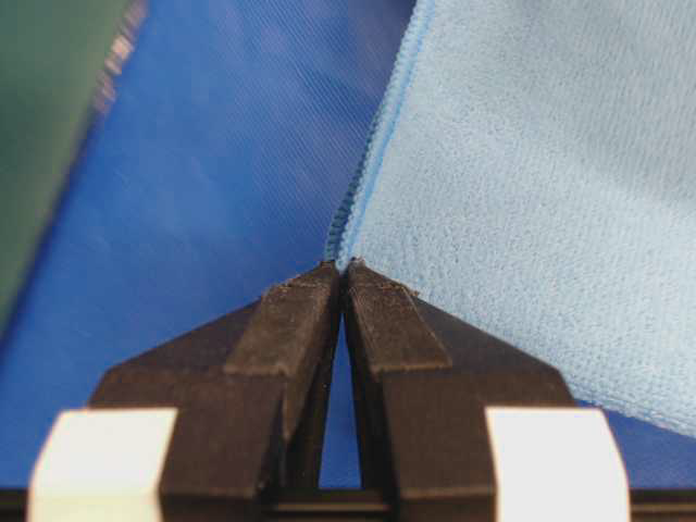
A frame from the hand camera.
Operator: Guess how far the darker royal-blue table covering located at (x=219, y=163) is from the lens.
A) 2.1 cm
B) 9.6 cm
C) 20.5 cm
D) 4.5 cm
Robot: C)
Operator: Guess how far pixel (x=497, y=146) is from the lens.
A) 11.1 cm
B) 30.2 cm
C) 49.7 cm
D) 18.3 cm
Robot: D)
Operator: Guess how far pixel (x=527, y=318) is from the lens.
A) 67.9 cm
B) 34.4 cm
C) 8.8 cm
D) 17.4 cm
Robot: D)
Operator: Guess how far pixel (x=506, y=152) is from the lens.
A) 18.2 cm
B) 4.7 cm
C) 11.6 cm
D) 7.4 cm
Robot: A)
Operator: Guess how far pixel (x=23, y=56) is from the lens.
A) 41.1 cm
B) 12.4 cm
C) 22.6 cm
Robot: C)
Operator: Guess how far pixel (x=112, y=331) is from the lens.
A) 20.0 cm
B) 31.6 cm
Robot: A)
